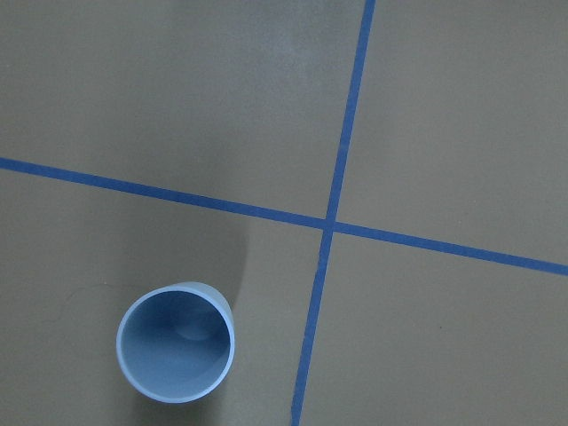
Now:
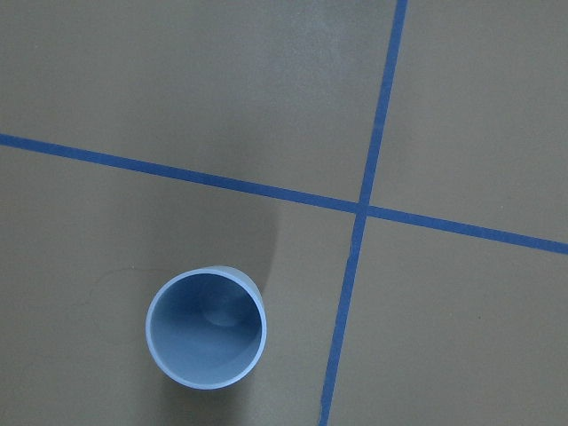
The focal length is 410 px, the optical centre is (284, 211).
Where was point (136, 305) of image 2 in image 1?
[108, 321]
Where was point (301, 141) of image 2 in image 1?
[270, 160]
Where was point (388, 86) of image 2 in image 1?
[352, 108]
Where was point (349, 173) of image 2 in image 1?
[316, 191]
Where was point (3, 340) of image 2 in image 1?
out of view
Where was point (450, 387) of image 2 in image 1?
[413, 395]
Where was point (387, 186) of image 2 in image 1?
[352, 203]
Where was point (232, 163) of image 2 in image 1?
[203, 181]
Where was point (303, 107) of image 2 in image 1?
[272, 128]
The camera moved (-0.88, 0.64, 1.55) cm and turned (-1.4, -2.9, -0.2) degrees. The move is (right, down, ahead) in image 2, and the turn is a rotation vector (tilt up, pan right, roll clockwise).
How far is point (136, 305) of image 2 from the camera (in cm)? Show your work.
Match in image 1: (108, 321)
Lens distortion: small
With the camera's turn undone = (108, 321) rotated by (1.4, 2.9, 0.2) degrees = (133, 308)
Disparity in x = 133 - 136 = -3 px, too small to triangulate
Depth: about 37.7 cm
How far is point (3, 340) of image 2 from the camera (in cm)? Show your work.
Match in image 1: out of view, so can't triangulate
Depth: about 37.3 cm
